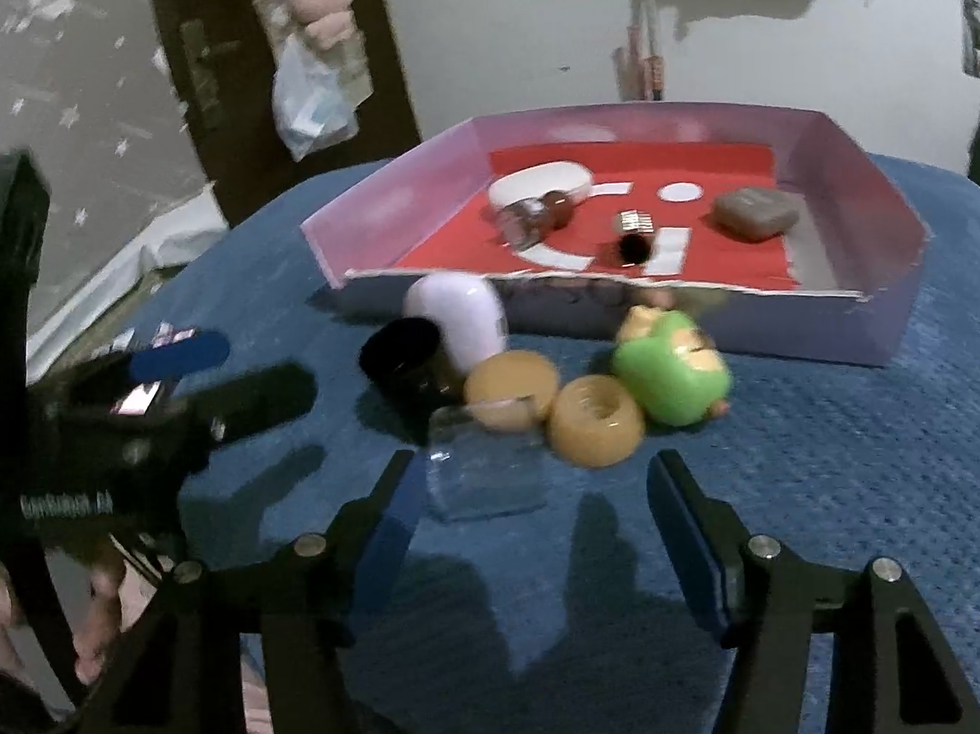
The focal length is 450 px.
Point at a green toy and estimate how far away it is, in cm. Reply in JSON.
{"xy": [672, 377], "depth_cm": 14.9}
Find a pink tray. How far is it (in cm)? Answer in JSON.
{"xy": [892, 245], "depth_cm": 15.5}
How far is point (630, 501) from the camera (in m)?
0.15
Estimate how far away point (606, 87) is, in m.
1.12
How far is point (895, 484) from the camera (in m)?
0.12
